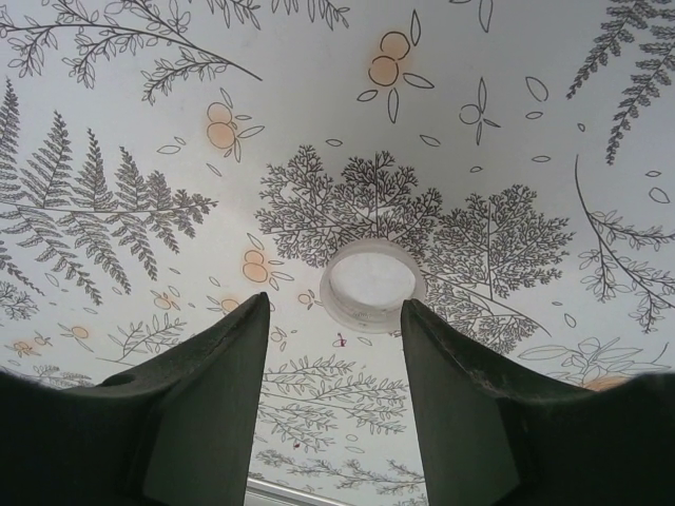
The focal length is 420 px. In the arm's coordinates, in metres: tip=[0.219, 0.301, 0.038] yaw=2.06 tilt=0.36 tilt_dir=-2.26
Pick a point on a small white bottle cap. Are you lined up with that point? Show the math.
Small white bottle cap: pixel (369, 278)
Going straight down, the gripper lands at: (345, 264)
Error right in the image: about 0.011 m
Error up in the image: about -0.007 m
Image right, in the arm's axes = (cos(yaw), sin(yaw)) = (cos(2.06), sin(2.06)) = (-0.470, 0.883)
Image up, in the arm's axes = (-sin(yaw), cos(yaw)) = (-0.883, -0.470)
Move = error right * image right + error up * image up = 0.011 * (-0.470, 0.883) + (-0.007) * (-0.883, -0.470) = (0.001, 0.013) m
Target = tip + move = (0.219, 0.301) + (0.001, 0.013) = (0.220, 0.314) m
Length of the move = sqrt(0.001^2 + 0.013^2) = 0.013 m
Lined up (within 0.02 m)? 0.013 < 0.02, so yes
